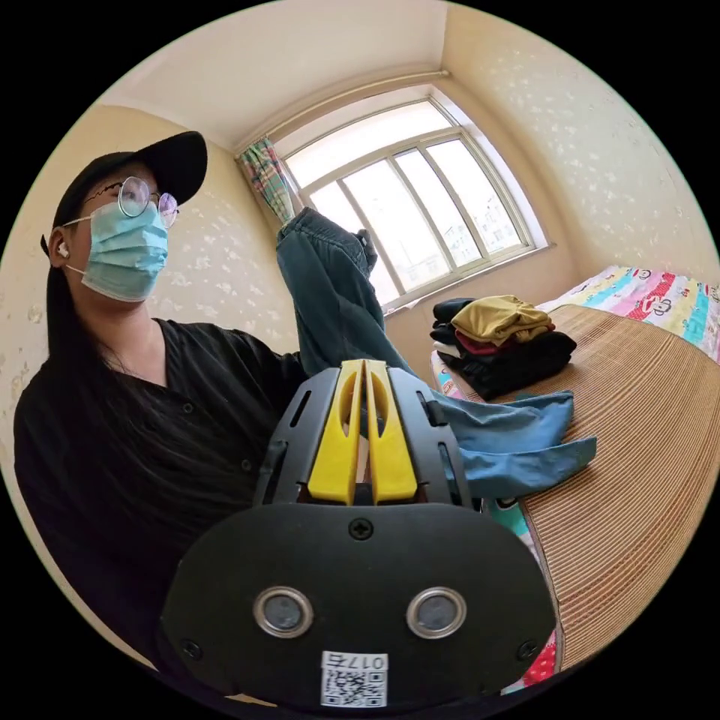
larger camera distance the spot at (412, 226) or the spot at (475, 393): the spot at (412, 226)
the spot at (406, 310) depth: 1.7 meters
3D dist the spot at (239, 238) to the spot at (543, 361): 1.8 meters
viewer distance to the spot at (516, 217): 1.4 meters
